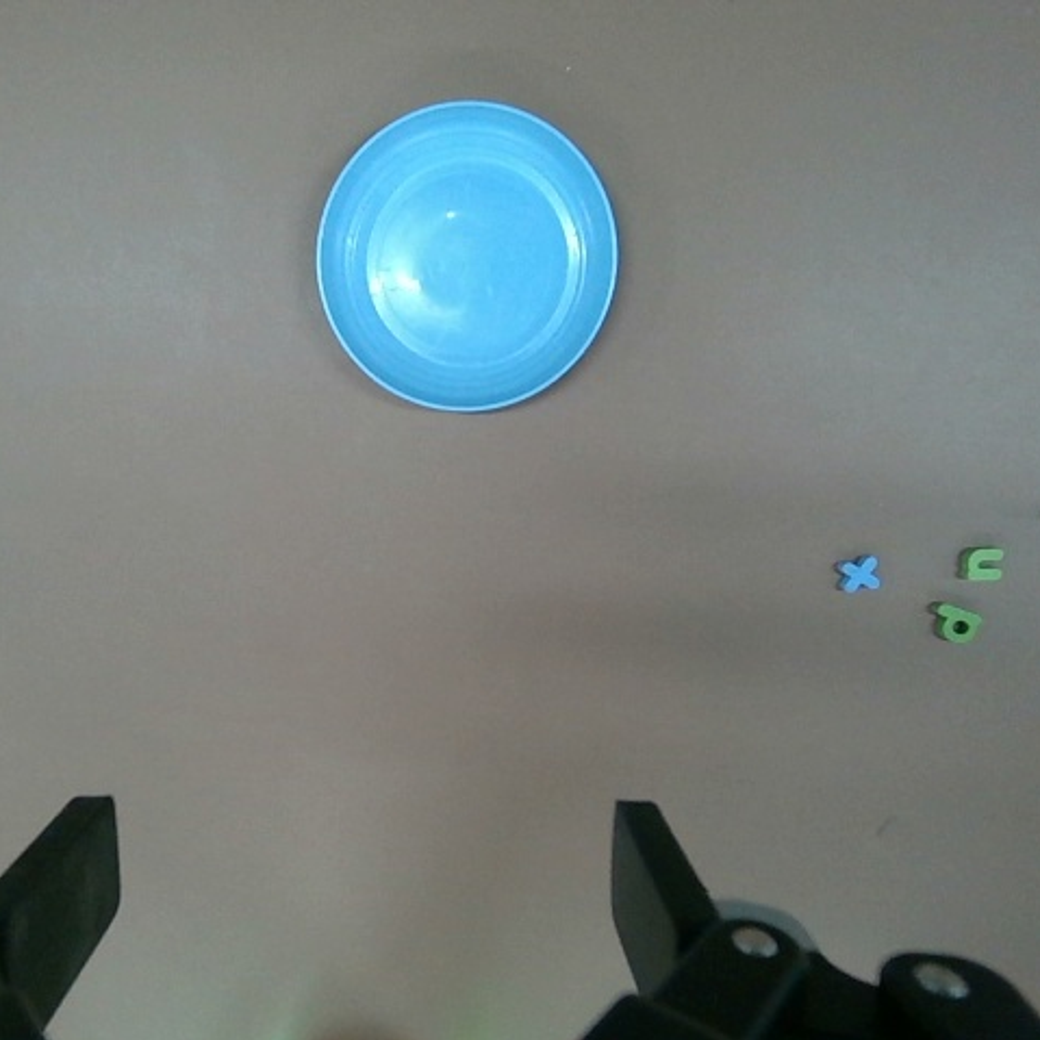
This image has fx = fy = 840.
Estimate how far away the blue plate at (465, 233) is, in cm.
54.1
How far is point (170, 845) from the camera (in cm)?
66.9
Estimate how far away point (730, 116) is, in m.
0.555
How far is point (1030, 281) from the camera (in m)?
0.567
